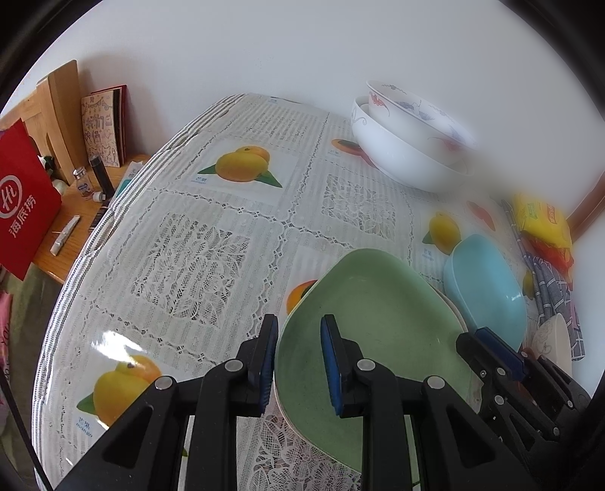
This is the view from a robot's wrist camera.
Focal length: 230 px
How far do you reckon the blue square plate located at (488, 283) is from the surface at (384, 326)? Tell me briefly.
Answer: About 193 mm apart.
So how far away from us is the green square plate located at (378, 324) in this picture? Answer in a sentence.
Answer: I'd say 146 mm.
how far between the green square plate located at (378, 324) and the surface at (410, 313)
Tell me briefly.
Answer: Estimated: 29 mm.
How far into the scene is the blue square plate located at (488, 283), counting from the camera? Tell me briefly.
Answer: Approximately 219 mm.
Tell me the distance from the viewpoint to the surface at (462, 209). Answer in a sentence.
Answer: I'd estimate 289 mm.
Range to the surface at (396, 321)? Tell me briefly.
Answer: 149 mm or so.
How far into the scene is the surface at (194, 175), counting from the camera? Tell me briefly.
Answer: 205 mm, roughly.
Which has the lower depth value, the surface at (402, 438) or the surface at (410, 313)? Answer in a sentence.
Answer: I'd say the surface at (402, 438).
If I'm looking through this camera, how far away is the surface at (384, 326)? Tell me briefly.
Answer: Depth: 146 mm.
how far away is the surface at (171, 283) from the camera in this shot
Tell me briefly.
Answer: 149 mm.
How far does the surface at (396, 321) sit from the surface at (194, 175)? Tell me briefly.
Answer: Around 223 mm.
